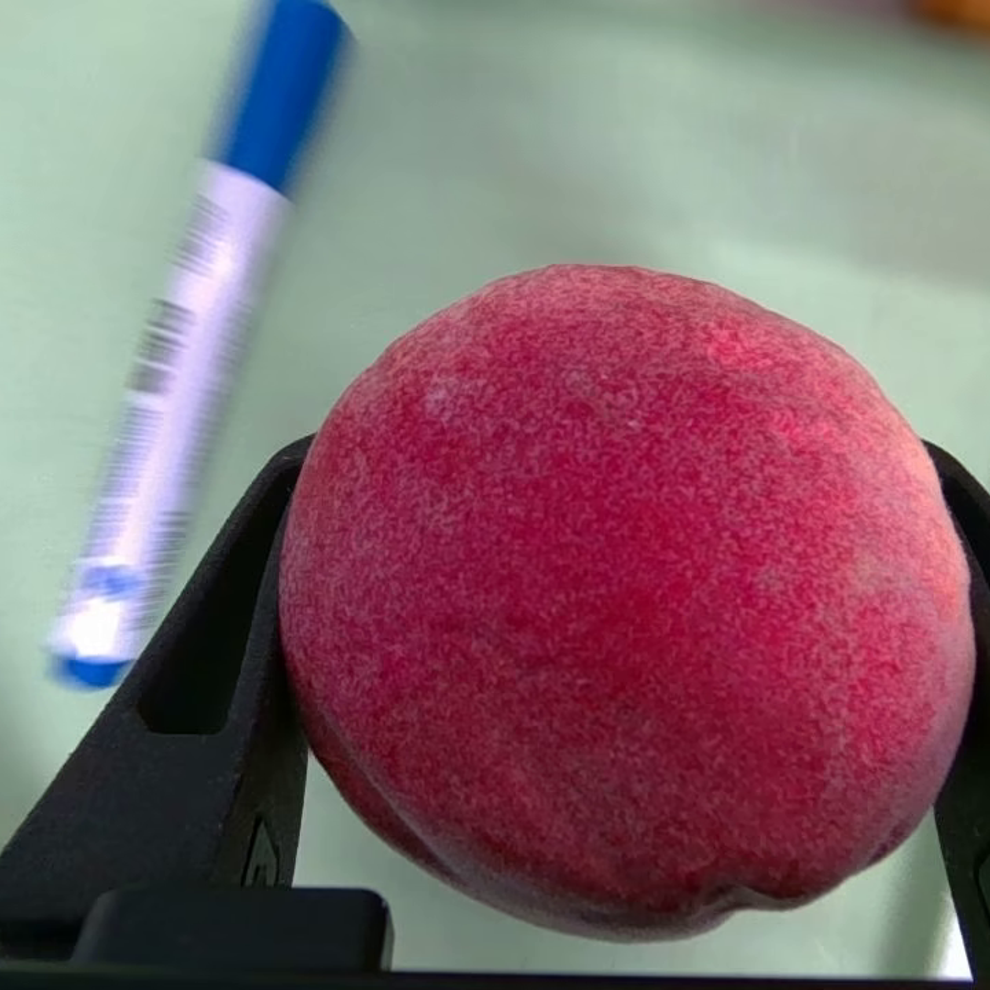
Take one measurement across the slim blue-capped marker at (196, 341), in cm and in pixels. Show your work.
True size ≈ 1.8 cm
Opposite edges: (148, 326), (238, 355)
Size in pixels = √((238 - 148)² + (355 - 326)²) = 95 px
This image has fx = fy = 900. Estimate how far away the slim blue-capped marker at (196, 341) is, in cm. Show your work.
Depth = focal length · true size / size in pixels = 900 · 1.8 / 95 = 17.1 cm
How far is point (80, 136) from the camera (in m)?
0.205
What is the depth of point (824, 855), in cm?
7.5
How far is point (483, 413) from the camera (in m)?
0.084
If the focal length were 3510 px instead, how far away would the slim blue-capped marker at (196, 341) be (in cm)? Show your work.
Depth = focal length · true size / size in pixels = 3510 · 1.8 / 95 = 66.5 cm
